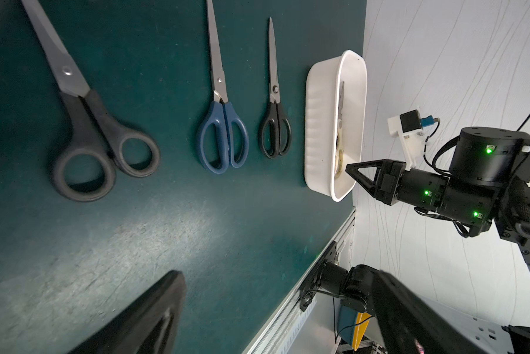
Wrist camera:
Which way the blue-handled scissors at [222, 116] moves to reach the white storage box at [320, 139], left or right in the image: right.
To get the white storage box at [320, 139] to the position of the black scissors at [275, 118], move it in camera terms 7.6 centimeters left, 1.8 centimeters up and 6.2 centimeters back.
